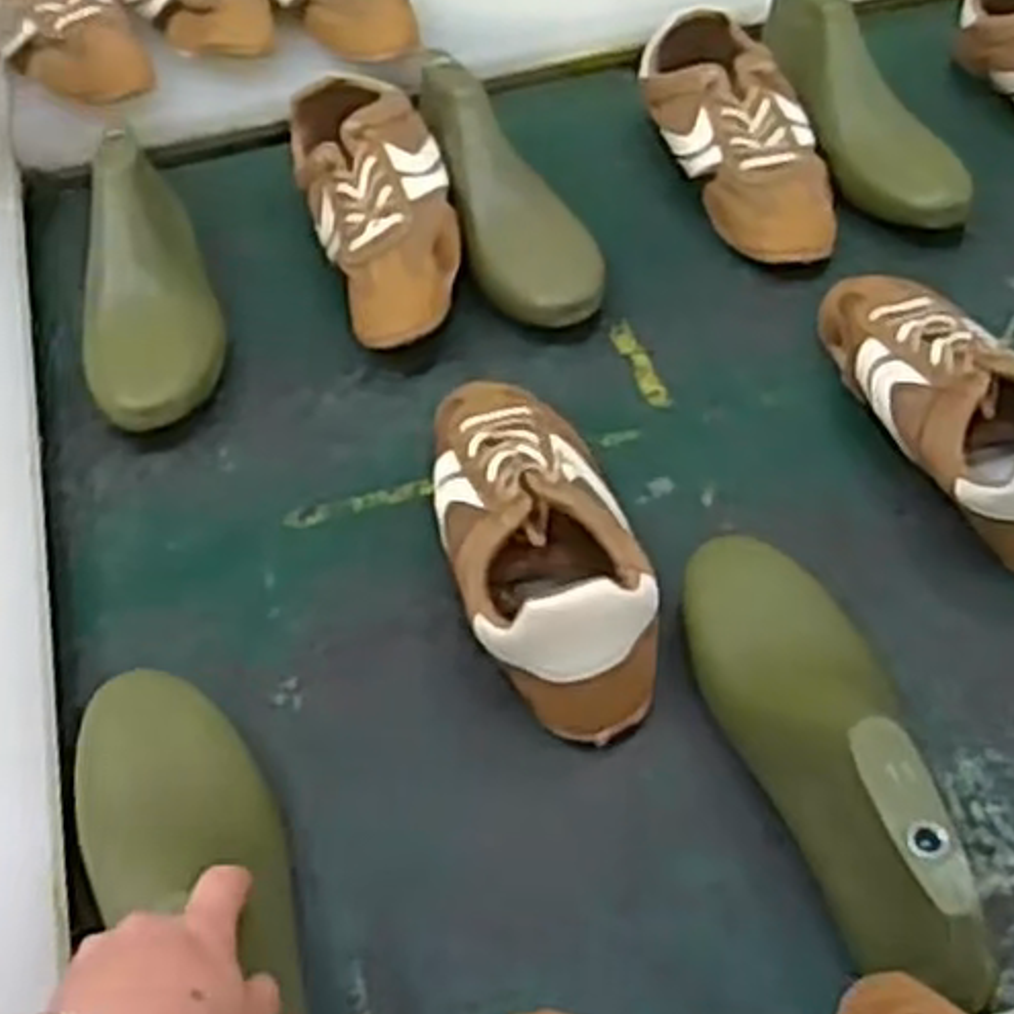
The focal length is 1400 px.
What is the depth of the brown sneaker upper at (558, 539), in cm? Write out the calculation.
Endpoints: (453, 391), (631, 731)
True size ≈ 21.5 cm
Size in pixels = √((631 − 453)² + (731 − 391)²) = 384 px
Depth = focal length × true size ÷ size in pixels = 1400 × 21.5 ÷ 384 = 78.4 cm
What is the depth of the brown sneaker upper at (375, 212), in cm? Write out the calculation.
Endpoints: (330, 75), (422, 340)
True size ≈ 20.0 cm
Size in pixels = √((422 − 330)² + (340 − 75)²) = 281 px
Depth = focal length × true size ÷ size in pixels = 1400 × 20.0 ÷ 281 = 99.6 cm
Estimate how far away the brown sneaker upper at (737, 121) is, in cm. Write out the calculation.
Endpoints: (672, 18), (819, 263)
True size ≈ 21.2 cm
Size in pixels = √((819 − 672)² + (263 − 18)²) = 286 px
Depth = focal length × true size ÷ size in pixels = 1400 × 21.2 ÷ 286 = 103.8 cm
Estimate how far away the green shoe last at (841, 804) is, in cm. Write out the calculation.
Endpoints: (710, 538), (980, 1013)
True size ≈ 26.0 cm
Size in pixels = √((980 − 710)² + (1013 − 538)²) = 546 px
Depth = focal length × true size ÷ size in pixels = 1400 × 26.0 ÷ 546 = 66.7 cm
